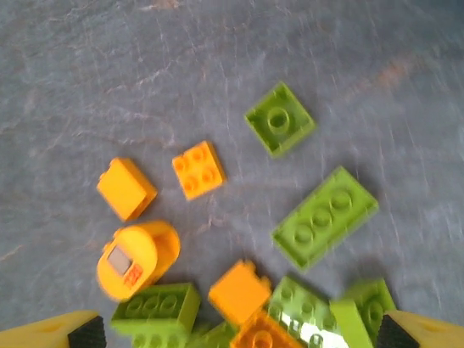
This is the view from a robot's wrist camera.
the long green plate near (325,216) lateral side relative to the gripper ... Right
end effector approach distance the long green plate ... 0.113 m
